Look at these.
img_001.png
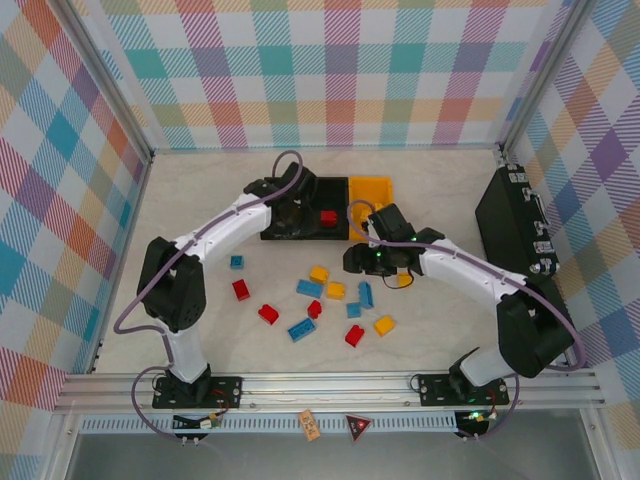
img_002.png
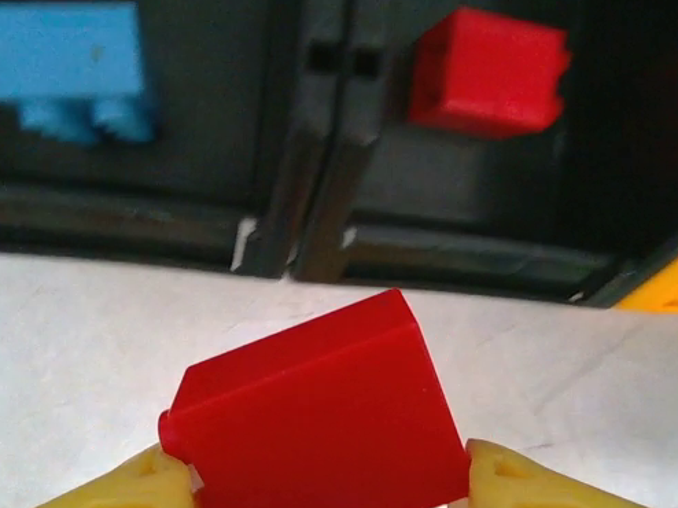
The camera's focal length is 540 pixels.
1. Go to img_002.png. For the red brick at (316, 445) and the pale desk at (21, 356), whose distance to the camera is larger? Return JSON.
{"value": "pale desk"}
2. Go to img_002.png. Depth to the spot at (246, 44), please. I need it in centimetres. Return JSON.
{"value_cm": 18.9}
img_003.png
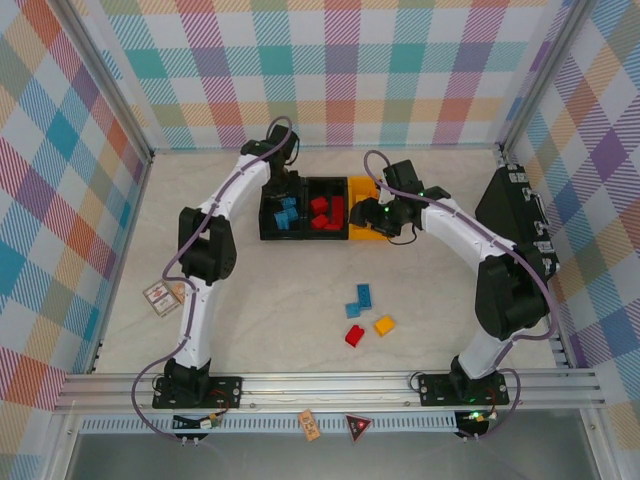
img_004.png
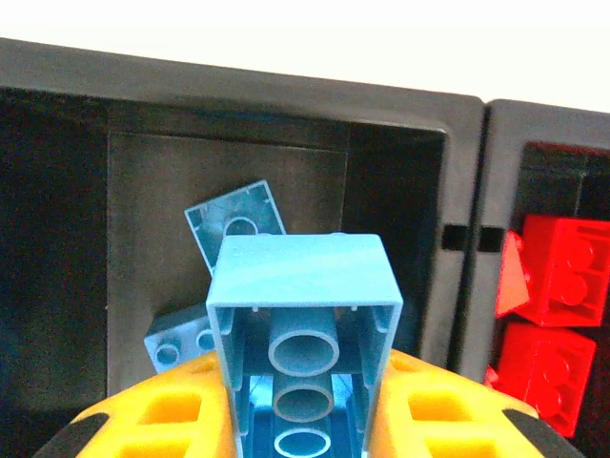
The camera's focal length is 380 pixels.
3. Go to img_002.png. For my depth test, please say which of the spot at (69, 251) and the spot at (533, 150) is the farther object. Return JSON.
{"value": "spot at (533, 150)"}
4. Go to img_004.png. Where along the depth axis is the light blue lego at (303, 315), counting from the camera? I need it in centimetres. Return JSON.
{"value_cm": 7.5}
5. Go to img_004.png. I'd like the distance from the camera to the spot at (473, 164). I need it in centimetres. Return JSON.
{"value_cm": 9.1}
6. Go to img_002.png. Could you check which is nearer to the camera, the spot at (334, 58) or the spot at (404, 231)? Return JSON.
{"value": "spot at (334, 58)"}
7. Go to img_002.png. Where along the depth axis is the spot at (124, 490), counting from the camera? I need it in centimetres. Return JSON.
{"value_cm": 7.2}
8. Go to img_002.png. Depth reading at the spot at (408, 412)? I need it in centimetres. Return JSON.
{"value_cm": 7.6}
